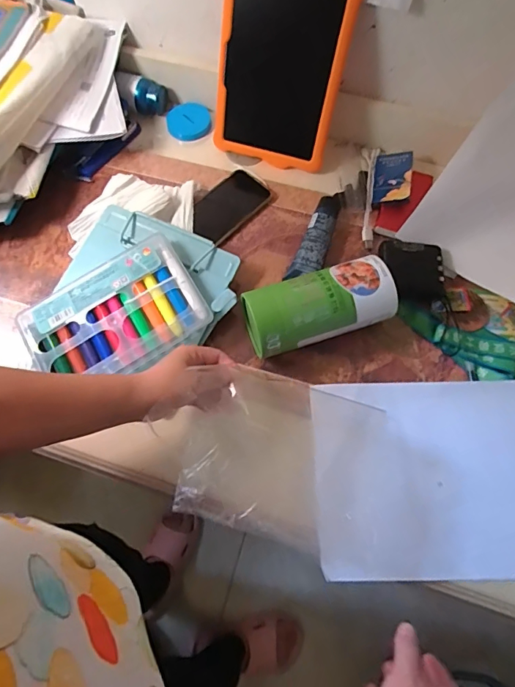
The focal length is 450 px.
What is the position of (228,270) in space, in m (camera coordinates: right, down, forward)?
(-0.040, -0.099, 0.584)

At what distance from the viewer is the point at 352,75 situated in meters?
0.608

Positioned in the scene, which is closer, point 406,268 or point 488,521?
point 488,521

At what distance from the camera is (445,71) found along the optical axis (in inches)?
22.59

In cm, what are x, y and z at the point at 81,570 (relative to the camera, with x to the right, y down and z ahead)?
(-11.0, 13.9, 29.7)

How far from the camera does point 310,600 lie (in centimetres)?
115.3

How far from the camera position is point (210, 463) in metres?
0.496

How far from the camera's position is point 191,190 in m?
0.642

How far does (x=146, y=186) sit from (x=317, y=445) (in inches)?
16.99

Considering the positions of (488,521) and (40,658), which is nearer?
(40,658)

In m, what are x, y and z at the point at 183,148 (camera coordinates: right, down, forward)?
(-0.125, -0.330, 0.712)

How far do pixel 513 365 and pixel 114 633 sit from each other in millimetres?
522

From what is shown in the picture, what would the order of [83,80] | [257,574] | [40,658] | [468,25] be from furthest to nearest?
1. [257,574]
2. [83,80]
3. [468,25]
4. [40,658]

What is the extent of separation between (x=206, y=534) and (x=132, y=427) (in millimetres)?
716

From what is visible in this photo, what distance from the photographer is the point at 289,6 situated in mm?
533

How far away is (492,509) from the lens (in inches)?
21.14

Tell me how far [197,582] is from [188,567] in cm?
4.1

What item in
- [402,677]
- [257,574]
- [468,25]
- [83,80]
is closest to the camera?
[402,677]

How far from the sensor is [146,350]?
550 millimetres

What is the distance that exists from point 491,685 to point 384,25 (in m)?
1.170

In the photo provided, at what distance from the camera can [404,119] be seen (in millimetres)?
651

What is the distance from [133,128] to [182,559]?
1007 millimetres

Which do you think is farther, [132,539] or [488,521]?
[132,539]
